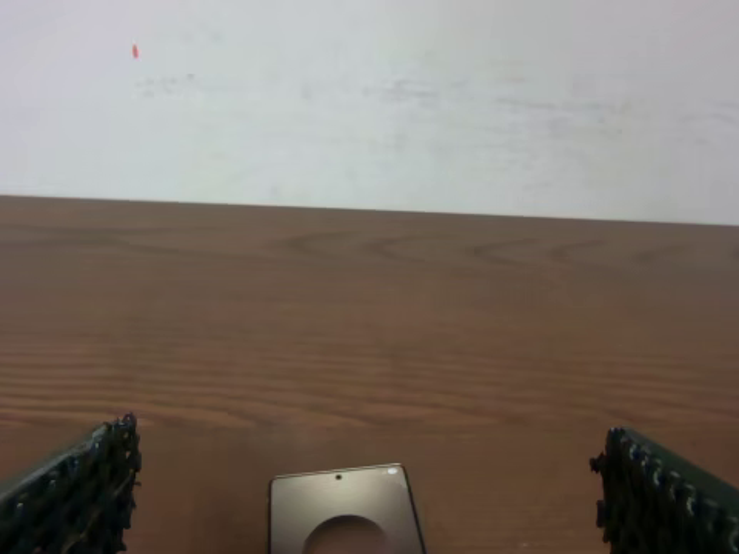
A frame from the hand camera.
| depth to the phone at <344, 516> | 0.264m. |
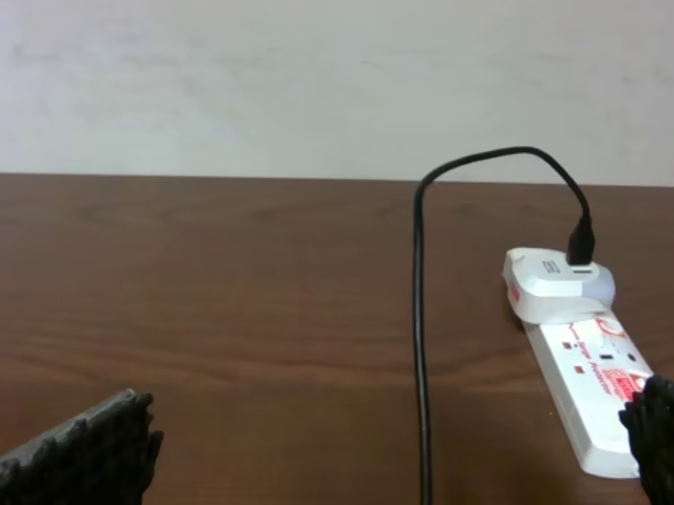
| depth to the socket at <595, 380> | 0.283m. |
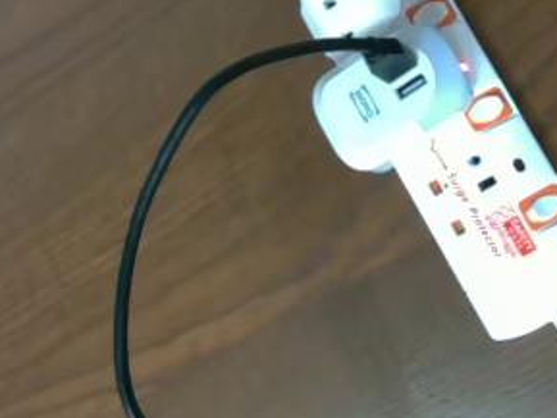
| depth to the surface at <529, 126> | 0.301m. |
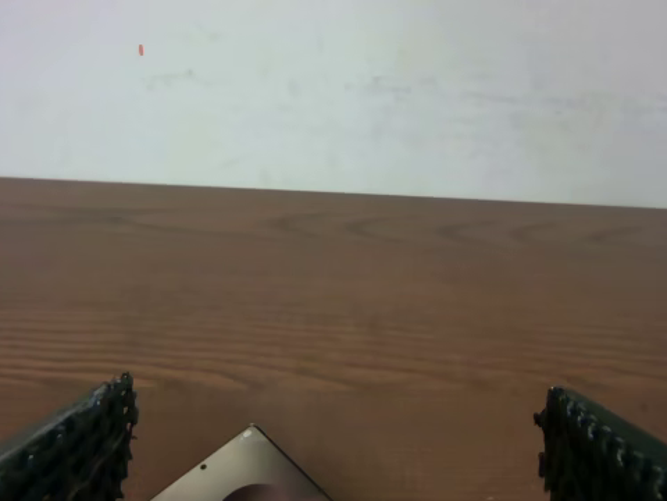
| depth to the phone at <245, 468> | 0.253m. |
